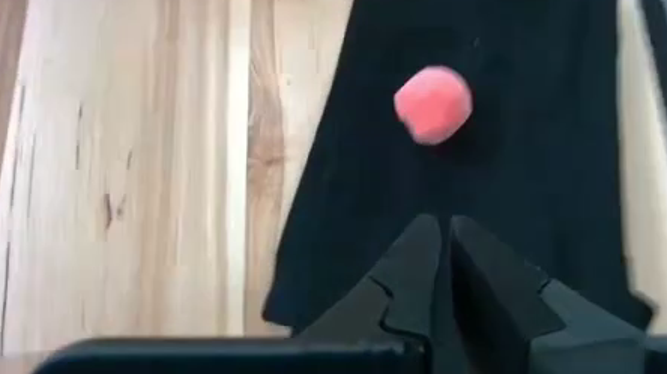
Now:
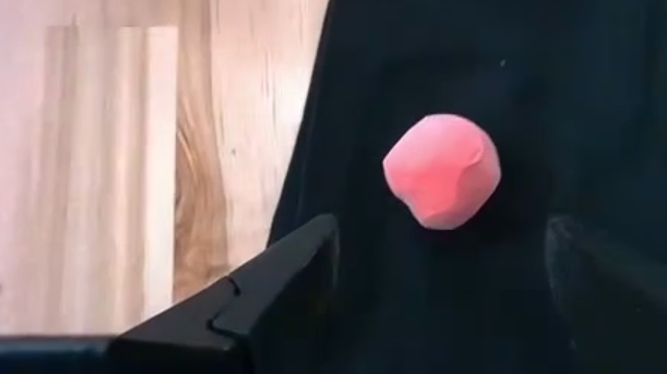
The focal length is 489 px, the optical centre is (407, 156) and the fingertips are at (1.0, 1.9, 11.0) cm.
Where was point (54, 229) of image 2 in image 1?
[166, 123]
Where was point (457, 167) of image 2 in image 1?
[444, 103]
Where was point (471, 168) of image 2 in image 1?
[453, 105]
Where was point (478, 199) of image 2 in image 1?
[454, 125]
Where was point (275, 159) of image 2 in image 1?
[318, 90]
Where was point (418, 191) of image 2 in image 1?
[416, 117]
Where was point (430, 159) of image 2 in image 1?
[426, 97]
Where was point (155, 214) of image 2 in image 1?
[234, 119]
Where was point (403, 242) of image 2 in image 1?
[403, 151]
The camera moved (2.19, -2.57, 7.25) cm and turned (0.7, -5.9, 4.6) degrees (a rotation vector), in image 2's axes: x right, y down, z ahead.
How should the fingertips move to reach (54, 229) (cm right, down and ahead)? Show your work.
Same point in image 1: (166, 123)
Lens distortion: small
With the camera's turn undone = (166, 123) rotated by (-0.7, 5.9, -4.6) degrees = (224, 147)
Shift in x = 224 - 54 = 170 px
Pixels from centre = 224 - 407 = -183 px
Depth = (focal length * move right - pixels from centre * move ahead) / shift = (489 * 2.19 - (-183) * 7.25) / 170 = (1070.91 - (-1326.75)) / 170 = 2397.66 / 170 = 14.1 cm
Right of the camera = (x - centre x) * depth / focal length = (54 - 407) * 14.1 / 489 = -10.2 cm
Down from the camera = (y - centre y) * depth / focal length = (229 - 156) * 14.1 / 489 = 2.1 cm
From the fingertips = (right, down, depth) - fingertips = (-10.2, 2.1, 14.1) - (1.0, 1.9, 11.0) = (-11.2, 0.2, 3.1) cm
Between the fingers? no
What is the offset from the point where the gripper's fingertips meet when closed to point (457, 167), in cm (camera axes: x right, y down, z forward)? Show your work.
Same point in image 1: (444, 103)
Lens distortion: small
With the camera's turn undone = (444, 103) rotated by (-0.7, 5.9, -4.6) degrees = (491, 104)
Shift in y = 104 - 167 = -63 px
Pixels from centre = 104 - 156 = -52 px
Depth = (focal length * move down - pixels from centre * move ahead) / shift = (489 * (-2.57) - (-52) * 7.25) / (-63) = (-1256.73 - (-377)) / (-63) = -879.73 / (-63) = 14.0 cm
Right of the camera = (x - centre x) * depth / focal length = (457 - 407) * 14.0 / 489 = 1.4 cm
Down from the camera = (y - centre y) * depth / focal length = (167 - 156) * 14.0 / 489 = 0.3 cm
From the fingertips = (right, down, depth) - fingertips = (1.4, 0.3, 14.0) - (1.0, 1.9, 11.0) = (0.4, -1.6, 3.0) cm
Between the fingers? no
